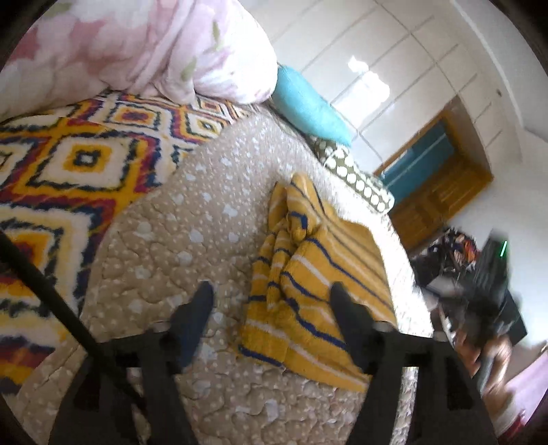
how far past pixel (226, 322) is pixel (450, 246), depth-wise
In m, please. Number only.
1.621
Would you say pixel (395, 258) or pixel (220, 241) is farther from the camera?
pixel (395, 258)
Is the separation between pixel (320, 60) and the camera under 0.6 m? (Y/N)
N
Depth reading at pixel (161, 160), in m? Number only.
0.204
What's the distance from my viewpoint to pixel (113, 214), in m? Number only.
0.135
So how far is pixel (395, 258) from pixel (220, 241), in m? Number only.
0.673
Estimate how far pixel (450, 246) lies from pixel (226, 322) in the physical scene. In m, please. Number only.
2.628
